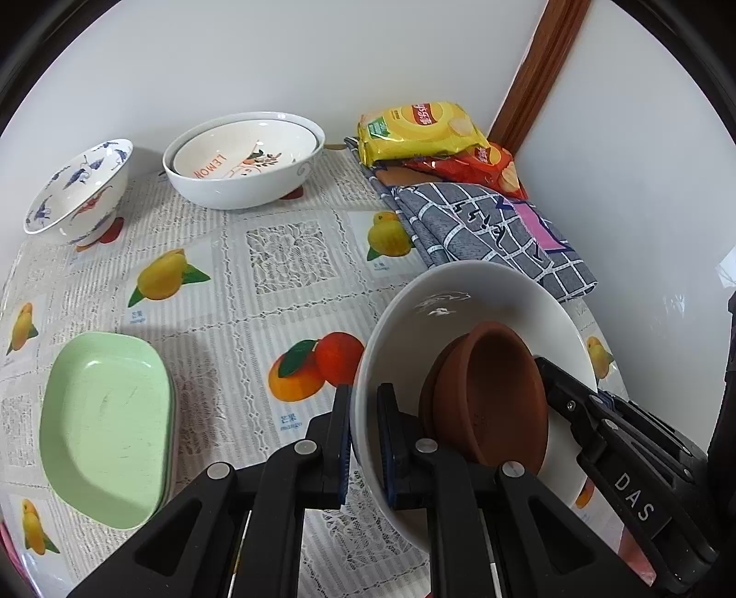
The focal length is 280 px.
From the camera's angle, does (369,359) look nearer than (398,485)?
No

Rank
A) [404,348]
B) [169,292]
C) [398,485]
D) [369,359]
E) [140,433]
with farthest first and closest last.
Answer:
[169,292]
[140,433]
[404,348]
[369,359]
[398,485]

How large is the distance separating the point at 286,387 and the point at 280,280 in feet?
0.33

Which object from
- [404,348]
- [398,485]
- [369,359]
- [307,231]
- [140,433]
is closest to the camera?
[398,485]

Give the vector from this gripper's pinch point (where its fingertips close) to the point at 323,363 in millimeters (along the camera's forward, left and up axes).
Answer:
(96, 32, 0)

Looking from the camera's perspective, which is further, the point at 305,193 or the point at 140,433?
the point at 305,193

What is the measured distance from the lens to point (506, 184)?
36.4 cm

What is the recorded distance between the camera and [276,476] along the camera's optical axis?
6.3 cm

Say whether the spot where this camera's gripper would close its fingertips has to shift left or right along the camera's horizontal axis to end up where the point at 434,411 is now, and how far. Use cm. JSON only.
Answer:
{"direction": "right", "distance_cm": 2.6}

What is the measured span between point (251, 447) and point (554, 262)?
0.42 metres

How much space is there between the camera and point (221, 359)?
0.682 feet

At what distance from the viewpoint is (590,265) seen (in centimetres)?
42.2

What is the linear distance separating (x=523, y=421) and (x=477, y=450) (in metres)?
0.05

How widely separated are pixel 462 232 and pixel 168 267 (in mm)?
293

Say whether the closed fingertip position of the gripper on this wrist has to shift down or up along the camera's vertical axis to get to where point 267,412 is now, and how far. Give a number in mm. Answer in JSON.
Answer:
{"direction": "down", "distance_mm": 35}

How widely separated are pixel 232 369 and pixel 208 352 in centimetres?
2.6

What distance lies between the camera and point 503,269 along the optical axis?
0.386 feet

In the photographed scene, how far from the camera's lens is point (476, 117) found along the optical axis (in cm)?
45.6

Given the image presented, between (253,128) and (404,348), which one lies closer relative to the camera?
(404,348)

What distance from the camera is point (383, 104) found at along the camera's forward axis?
1.257ft

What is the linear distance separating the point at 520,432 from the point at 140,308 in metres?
0.30

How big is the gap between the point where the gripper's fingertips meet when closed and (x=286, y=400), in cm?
9.9

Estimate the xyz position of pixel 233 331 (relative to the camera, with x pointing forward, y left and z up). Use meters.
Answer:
(0.221, 0.109, -0.009)

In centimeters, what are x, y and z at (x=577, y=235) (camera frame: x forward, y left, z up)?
(43.2, -43.3, 17.1)

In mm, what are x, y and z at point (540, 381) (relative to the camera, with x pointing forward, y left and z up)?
(118, -87, -30)

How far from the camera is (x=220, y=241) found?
255 millimetres

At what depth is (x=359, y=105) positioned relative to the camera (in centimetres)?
37.3
